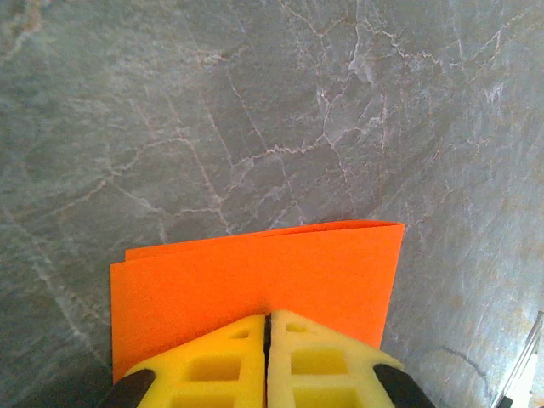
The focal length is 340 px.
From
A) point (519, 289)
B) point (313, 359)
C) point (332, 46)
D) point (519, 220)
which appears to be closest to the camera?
point (313, 359)

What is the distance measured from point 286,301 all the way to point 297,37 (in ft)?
0.230

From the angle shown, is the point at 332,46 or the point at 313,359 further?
the point at 332,46

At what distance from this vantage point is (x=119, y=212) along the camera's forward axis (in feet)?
0.204

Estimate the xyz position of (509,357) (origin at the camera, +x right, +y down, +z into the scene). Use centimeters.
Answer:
(29.1, 18.4, 39.9)

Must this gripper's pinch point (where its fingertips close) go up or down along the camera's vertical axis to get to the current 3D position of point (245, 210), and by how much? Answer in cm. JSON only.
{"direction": "up", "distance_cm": 3.3}

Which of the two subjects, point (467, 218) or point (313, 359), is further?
point (467, 218)

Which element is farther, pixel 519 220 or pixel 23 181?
pixel 519 220

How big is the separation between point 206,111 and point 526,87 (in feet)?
0.890

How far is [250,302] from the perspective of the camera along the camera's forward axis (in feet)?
0.280

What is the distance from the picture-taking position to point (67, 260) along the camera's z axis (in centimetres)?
5.8

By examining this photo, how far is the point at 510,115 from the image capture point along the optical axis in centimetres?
22.6

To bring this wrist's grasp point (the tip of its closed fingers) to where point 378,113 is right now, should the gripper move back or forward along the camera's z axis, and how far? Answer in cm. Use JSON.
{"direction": "forward", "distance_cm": 2.2}

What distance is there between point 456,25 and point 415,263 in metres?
0.109

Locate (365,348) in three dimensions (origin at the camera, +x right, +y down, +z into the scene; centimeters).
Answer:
(2.0, 3.0, 6.9)

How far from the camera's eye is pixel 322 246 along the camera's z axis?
0.098 m

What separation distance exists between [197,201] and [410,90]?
9.9 centimetres

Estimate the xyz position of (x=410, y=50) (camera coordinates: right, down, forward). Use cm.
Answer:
(5.3, -5.7, 12.3)

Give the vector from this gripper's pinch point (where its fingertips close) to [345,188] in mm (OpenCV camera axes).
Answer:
(24, -40, 16)

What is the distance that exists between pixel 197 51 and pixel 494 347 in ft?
1.273

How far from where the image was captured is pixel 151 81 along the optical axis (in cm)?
6.2

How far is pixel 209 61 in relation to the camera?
6.9 centimetres

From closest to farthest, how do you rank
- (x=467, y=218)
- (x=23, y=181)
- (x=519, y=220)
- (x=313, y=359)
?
1. (x=23, y=181)
2. (x=313, y=359)
3. (x=467, y=218)
4. (x=519, y=220)

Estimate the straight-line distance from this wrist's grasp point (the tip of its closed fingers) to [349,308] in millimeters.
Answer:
33

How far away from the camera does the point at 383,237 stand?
117 millimetres

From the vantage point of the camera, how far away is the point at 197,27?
0.066 meters
